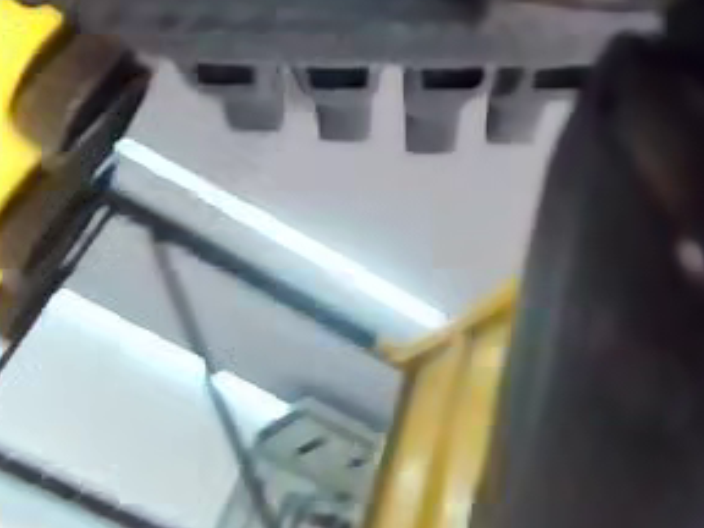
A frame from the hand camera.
(1) From where this photo was taken, how far away is pixel (89,18)? Use a full sentence.
Solution: The camera depth at pixel (89,18) is 6.4 centimetres.
(2) Straight-line distance, pixel (331,72) to pixel (89,18)? Use a full sentence.
Solution: The actual distance between pixel (331,72) and pixel (89,18) is close to 3.7 centimetres.
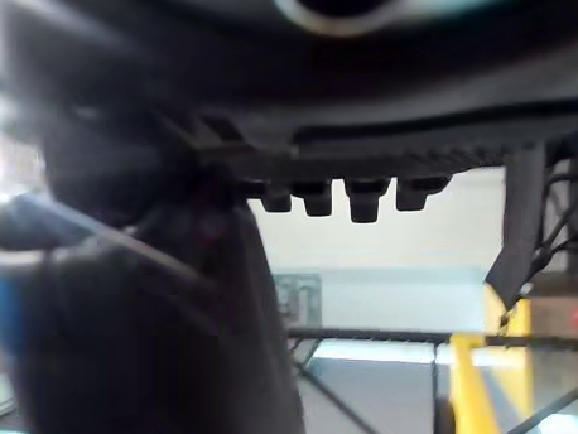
(3) From where this photo was taken, how far away is pixel (203,194)? Use a full sentence.
Solution: The camera depth at pixel (203,194) is 5.8 centimetres.
(4) Straight-line distance, pixel (419,53) to pixel (203,194)? Use a full sentence.
Solution: The actual distance between pixel (419,53) and pixel (203,194) is close to 3.7 centimetres.
